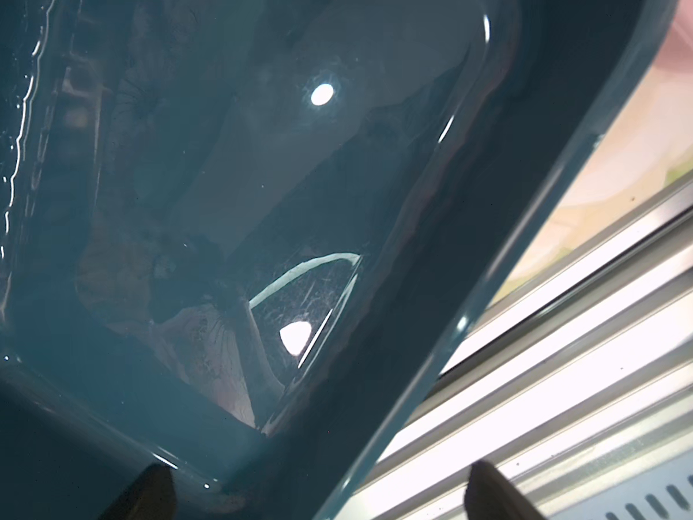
the teal bin at 210,137 offset from fingertips along pointing direction: 128 mm.
left or right from the fingertips to the teal bin at 210,137: Left.
vertical error from the tool axis to the teal bin at 210,137, wrist view: 51 mm up.
